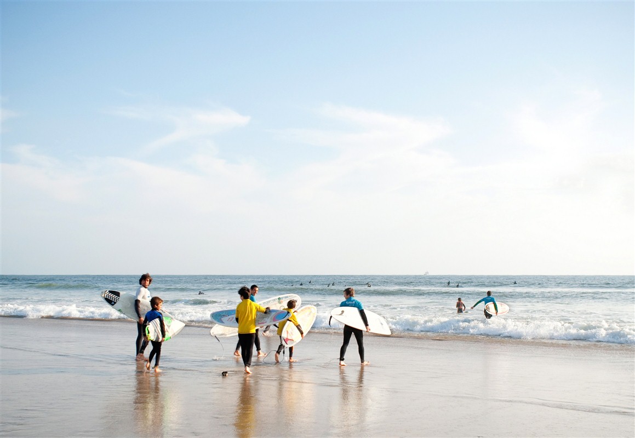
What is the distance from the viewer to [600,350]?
13727 millimetres

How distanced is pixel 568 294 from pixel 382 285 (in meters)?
26.8

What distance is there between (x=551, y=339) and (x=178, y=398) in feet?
41.6

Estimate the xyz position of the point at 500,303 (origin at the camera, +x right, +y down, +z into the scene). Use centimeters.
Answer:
(820, 379, 2291)

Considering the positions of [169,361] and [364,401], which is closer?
[364,401]

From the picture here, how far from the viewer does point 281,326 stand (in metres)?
11.0

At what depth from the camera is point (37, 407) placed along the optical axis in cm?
682

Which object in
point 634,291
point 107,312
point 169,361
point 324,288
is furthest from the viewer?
point 324,288

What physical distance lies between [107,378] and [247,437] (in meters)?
4.33

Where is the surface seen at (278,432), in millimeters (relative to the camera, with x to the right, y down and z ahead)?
(-458, 2476, 5930)

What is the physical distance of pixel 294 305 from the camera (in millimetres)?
10953

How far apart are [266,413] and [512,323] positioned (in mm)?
13208

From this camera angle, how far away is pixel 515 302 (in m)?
33.3

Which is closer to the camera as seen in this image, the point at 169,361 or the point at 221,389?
the point at 221,389

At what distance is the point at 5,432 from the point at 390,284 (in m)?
62.8

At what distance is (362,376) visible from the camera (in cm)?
952

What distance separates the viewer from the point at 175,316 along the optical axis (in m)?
21.8

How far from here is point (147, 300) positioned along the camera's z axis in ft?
34.7

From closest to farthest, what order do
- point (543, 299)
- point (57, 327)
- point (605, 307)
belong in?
point (57, 327) → point (605, 307) → point (543, 299)

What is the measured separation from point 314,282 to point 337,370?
6560 cm

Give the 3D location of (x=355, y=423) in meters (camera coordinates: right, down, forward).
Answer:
(0.48, 2.54, 6.35)

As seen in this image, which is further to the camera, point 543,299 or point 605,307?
point 543,299

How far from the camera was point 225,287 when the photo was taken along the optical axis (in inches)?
2282
